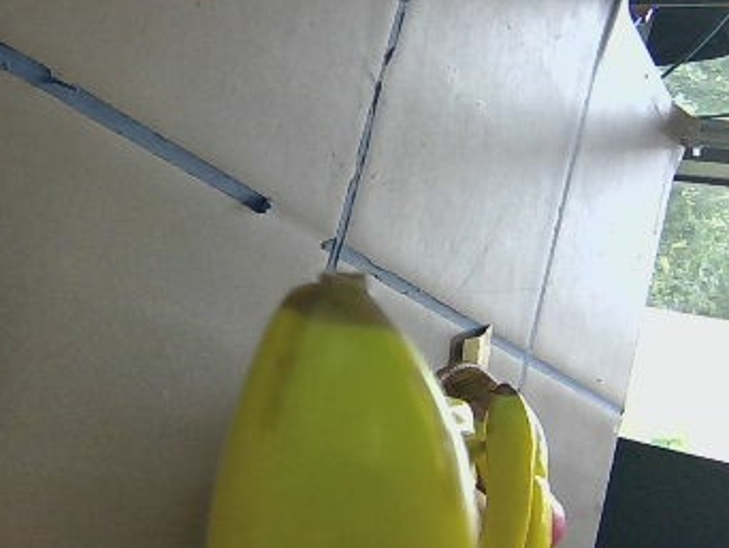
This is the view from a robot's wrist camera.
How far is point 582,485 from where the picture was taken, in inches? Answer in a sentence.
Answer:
Looking through the camera, point 582,485 is about 48.6 in away.
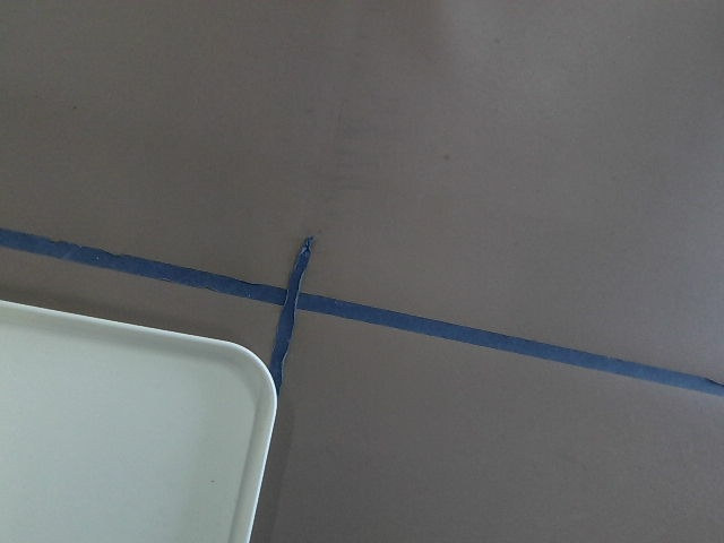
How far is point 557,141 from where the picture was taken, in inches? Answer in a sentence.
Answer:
Looking through the camera, point 557,141 is about 14.1 in away.
